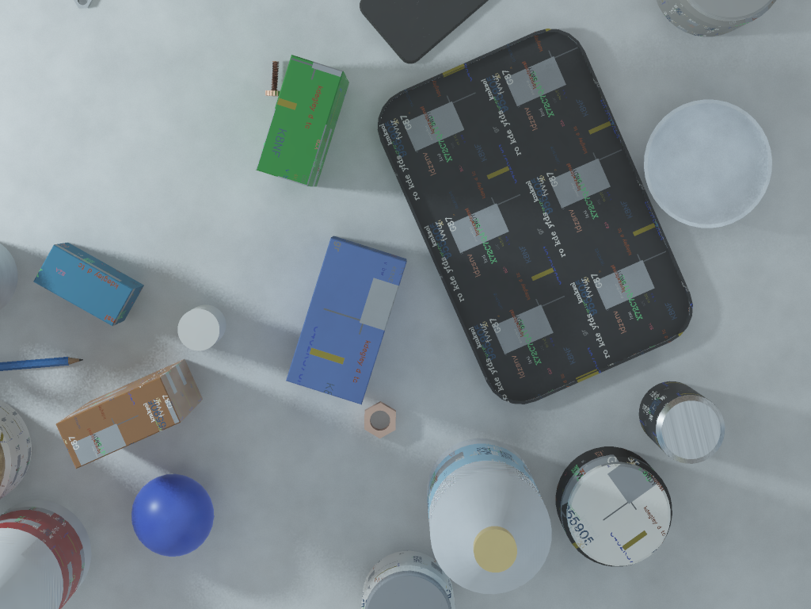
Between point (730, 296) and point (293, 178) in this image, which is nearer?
point (293, 178)

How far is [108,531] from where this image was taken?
6.128ft

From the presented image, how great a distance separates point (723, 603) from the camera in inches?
73.68

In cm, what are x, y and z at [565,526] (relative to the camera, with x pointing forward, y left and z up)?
(178.9, -12.7, -17.6)

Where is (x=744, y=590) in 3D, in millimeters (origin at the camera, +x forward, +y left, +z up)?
(1871, -280, -236)

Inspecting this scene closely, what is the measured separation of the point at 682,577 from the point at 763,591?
0.068 meters

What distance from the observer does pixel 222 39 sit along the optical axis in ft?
6.063

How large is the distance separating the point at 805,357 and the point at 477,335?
0.271m

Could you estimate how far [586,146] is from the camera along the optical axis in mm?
1849

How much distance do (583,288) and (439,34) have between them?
238mm

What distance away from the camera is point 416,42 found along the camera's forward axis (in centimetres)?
184.0

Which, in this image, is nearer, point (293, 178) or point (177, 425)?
point (293, 178)

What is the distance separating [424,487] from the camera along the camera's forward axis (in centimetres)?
186.6

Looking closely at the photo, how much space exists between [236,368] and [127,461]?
11.9 centimetres

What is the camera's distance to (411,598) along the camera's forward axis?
1771 millimetres

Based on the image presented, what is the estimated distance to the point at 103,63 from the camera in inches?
72.79

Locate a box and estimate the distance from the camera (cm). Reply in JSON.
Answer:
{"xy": [89, 283], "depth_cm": 178.1}
